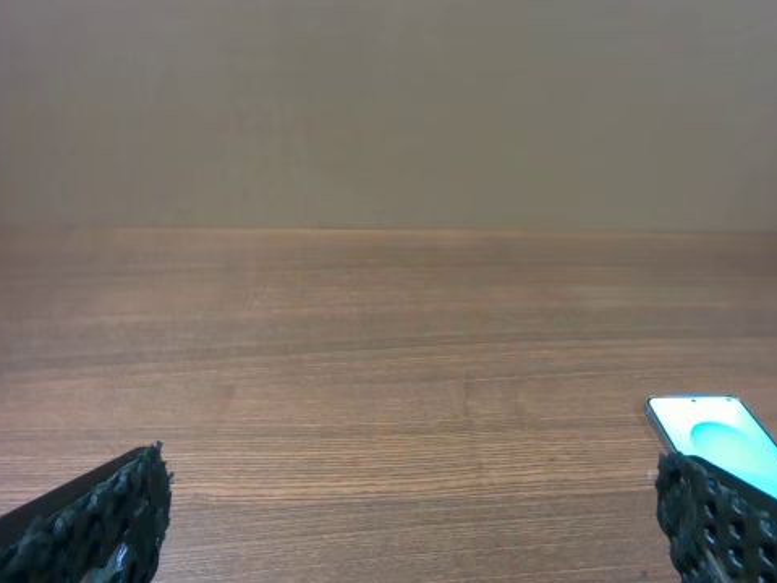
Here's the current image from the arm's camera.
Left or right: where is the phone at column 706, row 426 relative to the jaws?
From what I can see, right.
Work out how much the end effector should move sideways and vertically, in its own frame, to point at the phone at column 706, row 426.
It's 0.189 metres to the right and 0.162 metres down in the gripper's frame.
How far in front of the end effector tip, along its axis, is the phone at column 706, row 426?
0.205 metres more.
